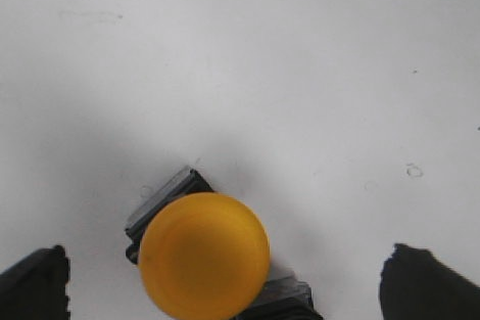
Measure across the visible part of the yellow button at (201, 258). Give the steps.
Real size ≈ 3.9 cm
Edges: (139, 258), (269, 258)
Size in the image = 269 − 139 = 130 px
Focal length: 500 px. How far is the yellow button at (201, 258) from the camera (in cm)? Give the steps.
Depth = focal length × real size / size in the image = 500 × 3.9 / 130 = 15.0 cm
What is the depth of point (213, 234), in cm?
14.6
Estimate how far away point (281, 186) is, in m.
0.23
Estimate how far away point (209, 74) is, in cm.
21.9
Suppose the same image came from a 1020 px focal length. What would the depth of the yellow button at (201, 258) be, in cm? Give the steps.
Depth = focal length × real size / size in the image = 1020 × 3.9 / 130 = 30.6 cm
